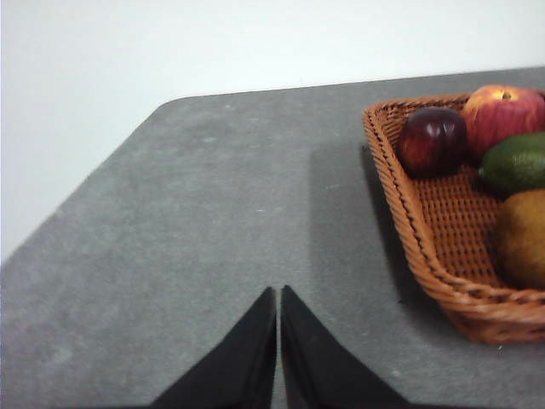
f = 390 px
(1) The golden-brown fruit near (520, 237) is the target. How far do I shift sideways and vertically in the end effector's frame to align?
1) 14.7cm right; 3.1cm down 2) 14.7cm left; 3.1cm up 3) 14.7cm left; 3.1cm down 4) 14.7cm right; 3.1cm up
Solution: 1
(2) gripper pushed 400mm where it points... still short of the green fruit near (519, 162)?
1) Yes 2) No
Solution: 2
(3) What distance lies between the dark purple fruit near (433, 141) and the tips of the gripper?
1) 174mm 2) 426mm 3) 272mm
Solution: 3
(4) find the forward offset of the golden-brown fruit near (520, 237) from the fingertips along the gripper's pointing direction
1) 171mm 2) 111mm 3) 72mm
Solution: 2
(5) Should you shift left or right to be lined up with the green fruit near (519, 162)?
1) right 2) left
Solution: 1
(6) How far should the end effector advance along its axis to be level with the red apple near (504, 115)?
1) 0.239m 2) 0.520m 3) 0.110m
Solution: 1
